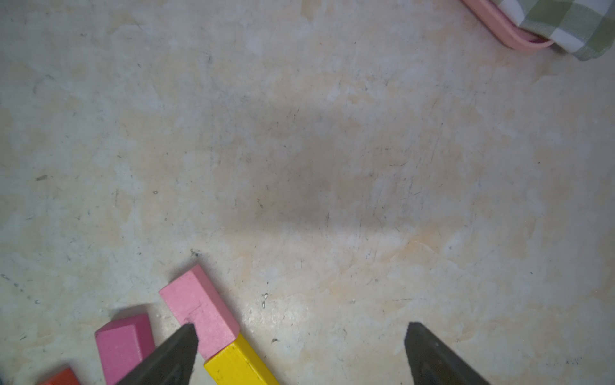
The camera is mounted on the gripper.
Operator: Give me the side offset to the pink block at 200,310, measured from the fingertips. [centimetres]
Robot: 7.6 left
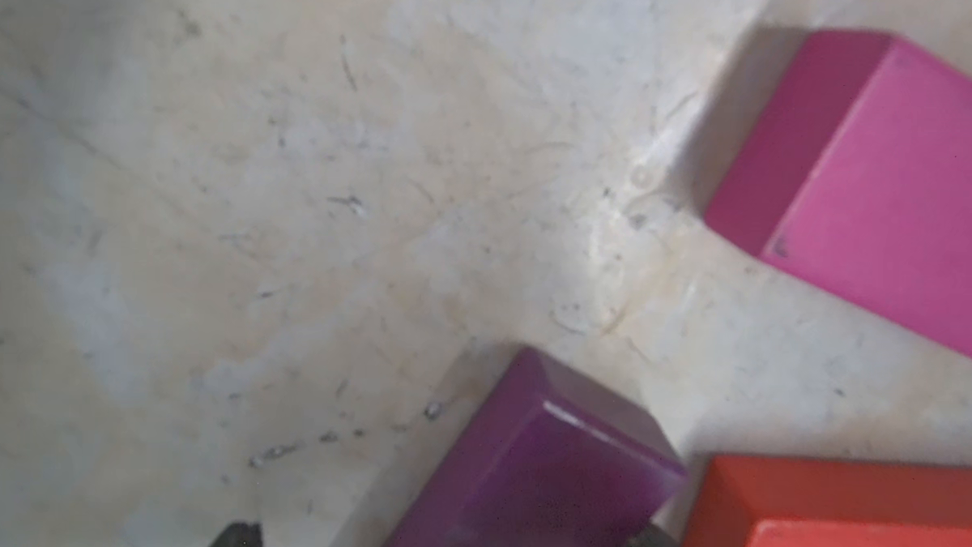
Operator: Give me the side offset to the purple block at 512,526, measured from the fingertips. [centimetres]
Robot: 1.3 right
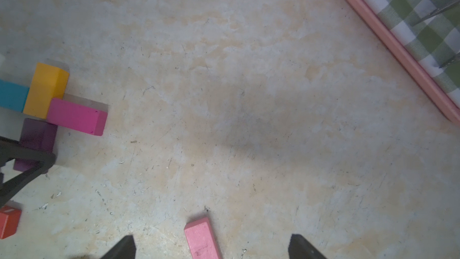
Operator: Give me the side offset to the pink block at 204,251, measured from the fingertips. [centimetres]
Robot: 1.2 left
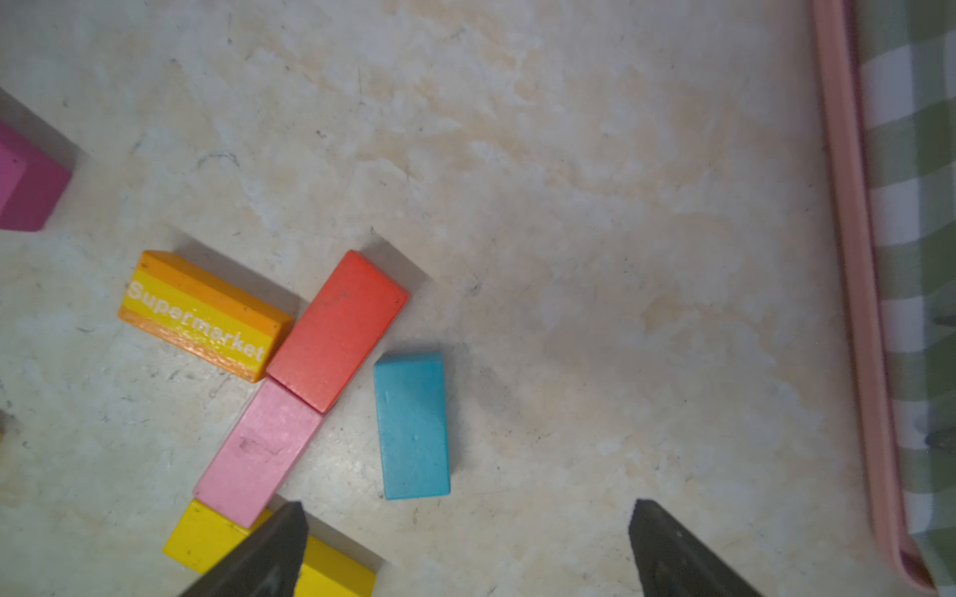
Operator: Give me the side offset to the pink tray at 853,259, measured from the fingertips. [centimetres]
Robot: 17.4 right
